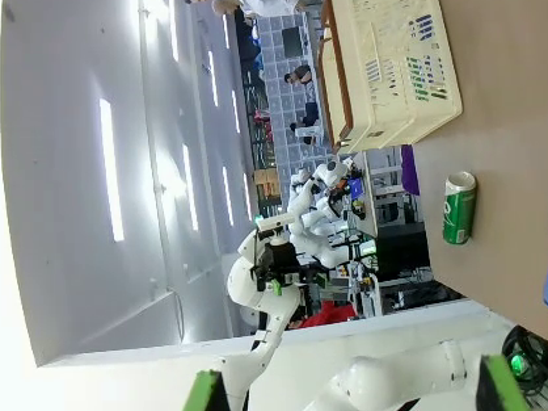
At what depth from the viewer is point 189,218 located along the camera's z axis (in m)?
4.362

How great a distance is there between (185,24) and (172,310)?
310.0 centimetres

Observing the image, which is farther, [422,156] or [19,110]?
[19,110]

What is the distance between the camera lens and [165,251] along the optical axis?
371.0cm

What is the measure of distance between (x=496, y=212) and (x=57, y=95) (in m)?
2.536

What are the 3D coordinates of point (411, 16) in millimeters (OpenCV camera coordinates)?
(236, -337, 767)

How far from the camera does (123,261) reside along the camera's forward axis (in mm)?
3027

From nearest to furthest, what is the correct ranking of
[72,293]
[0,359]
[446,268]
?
1. [446,268]
2. [0,359]
3. [72,293]

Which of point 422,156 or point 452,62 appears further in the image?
point 422,156

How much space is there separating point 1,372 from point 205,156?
3.328m

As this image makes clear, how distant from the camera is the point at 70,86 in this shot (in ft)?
8.737

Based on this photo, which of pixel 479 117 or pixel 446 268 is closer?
pixel 479 117

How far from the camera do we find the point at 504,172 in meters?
0.634

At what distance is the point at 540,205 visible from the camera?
533 millimetres

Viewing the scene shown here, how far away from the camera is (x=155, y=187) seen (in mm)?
3711

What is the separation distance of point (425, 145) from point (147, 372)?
1.442 meters

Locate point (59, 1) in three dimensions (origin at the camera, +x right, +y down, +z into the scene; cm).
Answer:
(-136.4, -127.1, 257.9)

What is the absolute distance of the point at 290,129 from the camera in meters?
5.517

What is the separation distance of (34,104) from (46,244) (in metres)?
0.747

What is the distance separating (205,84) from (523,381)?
497.3cm

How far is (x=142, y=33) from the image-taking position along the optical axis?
3872 millimetres

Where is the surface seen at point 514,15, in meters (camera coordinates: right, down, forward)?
(0.297, -0.244, 0.508)

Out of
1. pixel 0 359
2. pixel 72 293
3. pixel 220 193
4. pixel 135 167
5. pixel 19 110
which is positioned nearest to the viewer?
pixel 0 359
